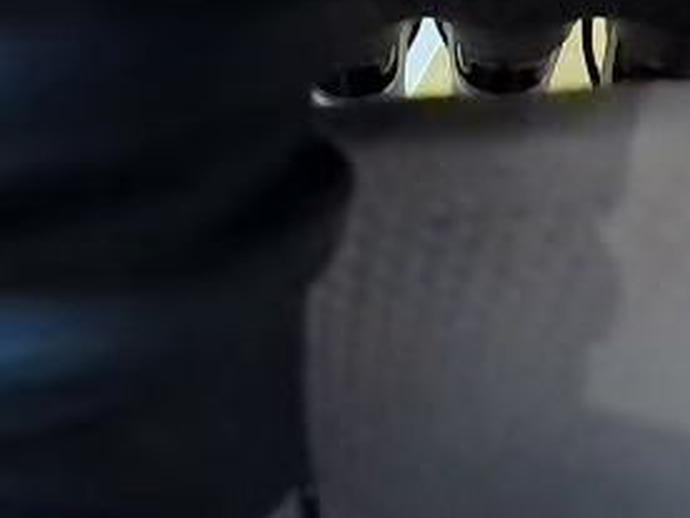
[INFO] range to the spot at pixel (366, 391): 0.06 metres
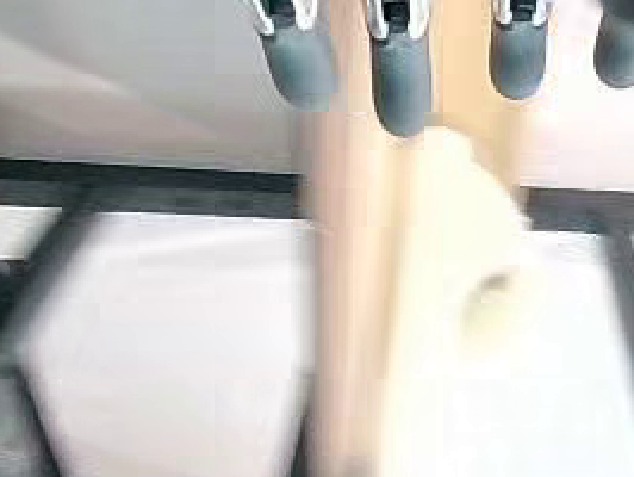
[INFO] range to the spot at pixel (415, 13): 0.13 metres
